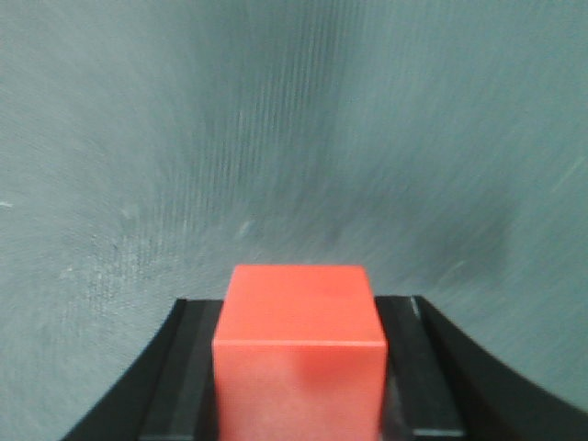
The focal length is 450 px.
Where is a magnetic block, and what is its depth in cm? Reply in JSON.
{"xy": [300, 346], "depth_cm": 8.8}
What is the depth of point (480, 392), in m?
0.075
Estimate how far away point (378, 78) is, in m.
0.153
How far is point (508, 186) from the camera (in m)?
0.154
